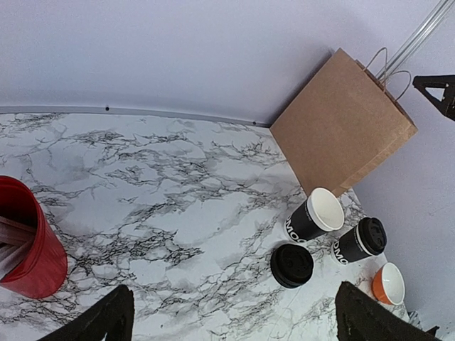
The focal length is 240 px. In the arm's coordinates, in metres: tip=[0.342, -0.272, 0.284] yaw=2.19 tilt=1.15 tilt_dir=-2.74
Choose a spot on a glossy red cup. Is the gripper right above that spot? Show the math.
Glossy red cup: at (38, 276)
Where the gripper would land: (149, 320)
Error right in the picture ≈ -0.141 m
Error up in the picture ≈ 0.013 m
Picture right, in the arm's axes = (cos(yaw), sin(yaw)) = (cos(2.19), sin(2.19)) = (-0.580, 0.814)
Picture up, in the arm's axes = (-sin(yaw), cos(yaw)) = (-0.814, -0.580)
Move = error right * picture right + error up * picture up = -0.141 * (-0.580, 0.814) + 0.013 * (-0.814, -0.580) = (0.071, -0.122) m
Target = tip + move = (0.342, -0.272) + (0.071, -0.122) = (0.413, -0.394) m
Length of the move = sqrt(0.071^2 + (-0.122)^2) = 0.141 m
Lined up (within 0.02 m)? 0.141 >= 0.02, so no
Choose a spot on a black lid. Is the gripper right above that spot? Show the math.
Black lid: at (291, 262)
Where the gripper would land: (149, 320)
Error right in the picture ≈ 0.239 m
Error up in the picture ≈ 0.115 m
Picture right, in the arm's axes = (cos(yaw), sin(yaw)) = (cos(2.19), sin(2.19)) = (-0.580, 0.814)
Picture up, in the arm's axes = (-sin(yaw), cos(yaw)) = (-0.814, -0.580)
Move = error right * picture right + error up * picture up = 0.239 * (-0.580, 0.814) + 0.115 * (-0.814, -0.580) = (-0.232, 0.128) m
Target = tip + move = (0.342, -0.272) + (-0.232, 0.128) = (0.110, -0.144) m
Length of the move = sqrt((-0.232)^2 + 0.128^2) = 0.265 m
Lined up (within 0.02 m)? 0.265 >= 0.02, so no
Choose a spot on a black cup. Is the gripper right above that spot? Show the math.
Black cup: at (365, 241)
Where the gripper would land: (149, 320)
Error right in the picture ≈ 0.380 m
Error up in the picture ≈ 0.142 m
Picture right, in the arm's axes = (cos(yaw), sin(yaw)) = (cos(2.19), sin(2.19)) = (-0.580, 0.814)
Picture up, in the arm's axes = (-sin(yaw), cos(yaw)) = (-0.814, -0.580)
Move = error right * picture right + error up * picture up = 0.380 * (-0.580, 0.814) + 0.142 * (-0.814, -0.580) = (-0.336, 0.227) m
Target = tip + move = (0.342, -0.272) + (-0.336, 0.227) = (0.006, -0.045) m
Length of the move = sqrt((-0.336)^2 + 0.227^2) = 0.405 m
Lined up (within 0.02 m)? 0.405 >= 0.02, so no
